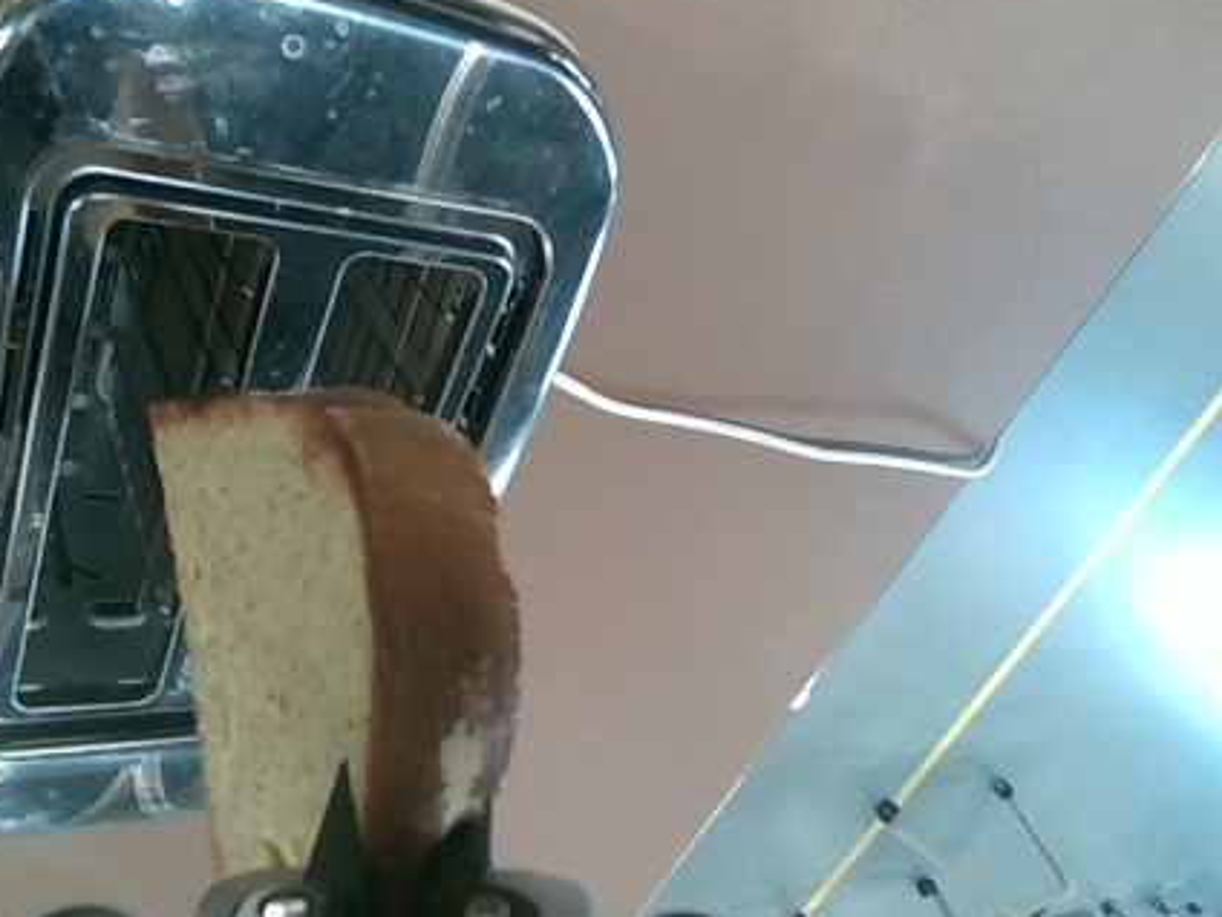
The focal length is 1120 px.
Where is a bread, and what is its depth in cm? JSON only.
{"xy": [329, 517], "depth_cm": 14.2}
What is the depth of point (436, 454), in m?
0.145
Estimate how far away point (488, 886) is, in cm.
12.2
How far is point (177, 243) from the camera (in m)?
0.232
